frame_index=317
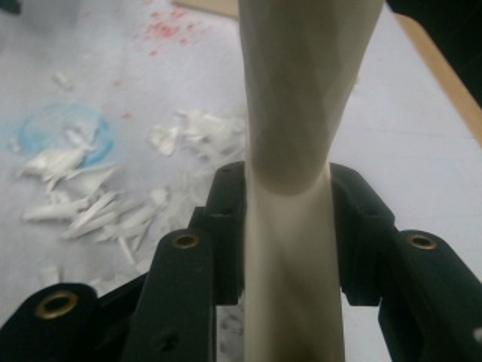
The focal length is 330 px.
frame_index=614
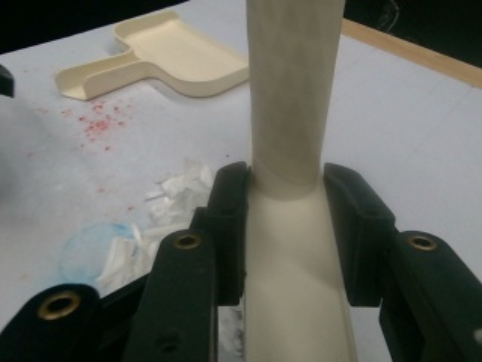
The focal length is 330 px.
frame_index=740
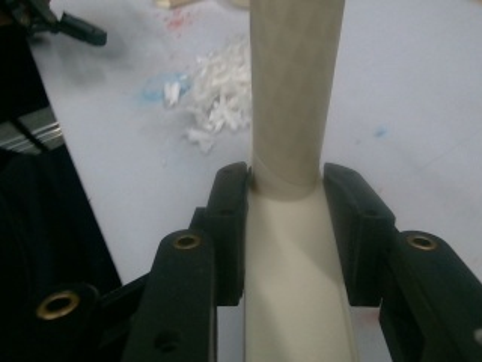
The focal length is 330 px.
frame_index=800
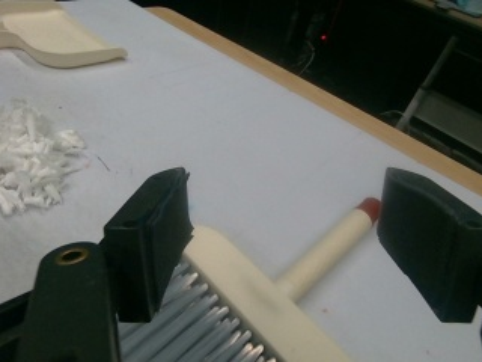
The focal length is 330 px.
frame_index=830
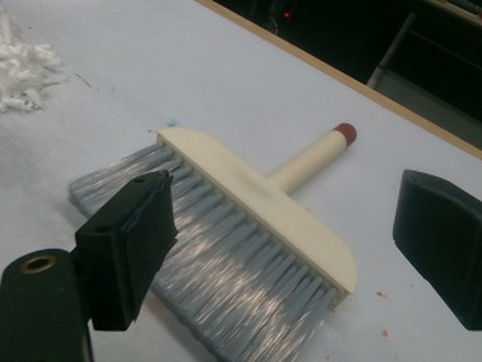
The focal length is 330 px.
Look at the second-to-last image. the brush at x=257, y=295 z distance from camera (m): 0.221
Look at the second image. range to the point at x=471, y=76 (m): 0.379
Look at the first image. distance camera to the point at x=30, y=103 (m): 0.198
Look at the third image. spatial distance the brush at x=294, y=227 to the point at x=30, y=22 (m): 0.341
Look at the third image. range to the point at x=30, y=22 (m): 0.310
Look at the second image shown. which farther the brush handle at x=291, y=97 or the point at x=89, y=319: brush handle at x=291, y=97
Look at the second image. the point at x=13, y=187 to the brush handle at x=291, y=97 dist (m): 0.239
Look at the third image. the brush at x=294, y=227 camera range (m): 0.090
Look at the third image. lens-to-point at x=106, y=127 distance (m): 0.304
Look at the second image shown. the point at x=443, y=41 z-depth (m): 1.460
